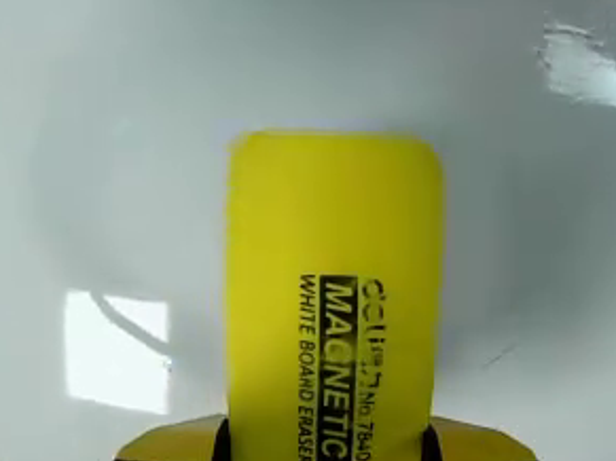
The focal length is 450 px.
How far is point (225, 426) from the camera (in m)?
0.090
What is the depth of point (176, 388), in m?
0.190
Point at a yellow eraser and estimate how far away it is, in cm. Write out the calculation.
Pixel: (331, 210)
Edge pixels: (228, 343), (433, 349)
Size in pixels = √((433 - 228)² + (349 - 343)²) = 205 px
Physical size ≈ 4.2 cm
Depth = focal length · physical size / size in pixels = 450 · 4.2 / 205 = 9.2 cm
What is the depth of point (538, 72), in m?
0.209
